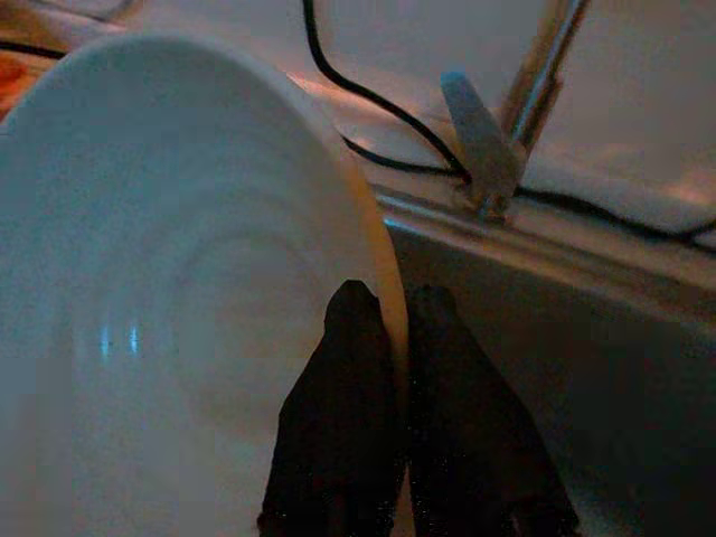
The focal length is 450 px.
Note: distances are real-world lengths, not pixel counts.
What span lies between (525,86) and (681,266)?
0.542 feet

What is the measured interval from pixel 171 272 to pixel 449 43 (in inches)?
8.92

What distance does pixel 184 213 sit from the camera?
14.3 cm

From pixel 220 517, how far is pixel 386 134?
0.251 metres

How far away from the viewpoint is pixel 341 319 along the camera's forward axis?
78mm

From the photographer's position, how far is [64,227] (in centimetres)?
14.7

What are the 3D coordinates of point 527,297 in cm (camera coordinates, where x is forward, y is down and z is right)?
(26.8, 2.0, 10.0)

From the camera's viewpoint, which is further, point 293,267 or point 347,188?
point 293,267

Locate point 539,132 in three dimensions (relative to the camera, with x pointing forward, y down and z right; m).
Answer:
(0.267, -0.078, 0.108)

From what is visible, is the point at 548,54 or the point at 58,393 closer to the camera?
the point at 58,393

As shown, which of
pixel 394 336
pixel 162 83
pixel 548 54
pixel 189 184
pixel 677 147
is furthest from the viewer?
pixel 677 147

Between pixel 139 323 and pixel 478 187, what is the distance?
0.636ft

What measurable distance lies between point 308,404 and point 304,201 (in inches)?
2.50

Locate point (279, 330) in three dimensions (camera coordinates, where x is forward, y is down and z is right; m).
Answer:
(0.134, 0.020, -0.024)

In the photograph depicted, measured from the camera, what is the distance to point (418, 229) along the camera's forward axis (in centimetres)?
27.1

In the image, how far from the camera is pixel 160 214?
146mm

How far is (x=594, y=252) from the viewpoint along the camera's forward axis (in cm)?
28.7

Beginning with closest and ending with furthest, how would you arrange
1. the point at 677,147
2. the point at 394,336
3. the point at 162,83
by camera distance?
the point at 394,336
the point at 162,83
the point at 677,147

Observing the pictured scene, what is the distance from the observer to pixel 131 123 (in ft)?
0.420

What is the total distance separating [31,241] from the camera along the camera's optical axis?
0.473 feet

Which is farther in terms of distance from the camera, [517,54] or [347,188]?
[517,54]

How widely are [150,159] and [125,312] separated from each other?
0.055m

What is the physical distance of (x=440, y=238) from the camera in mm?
270
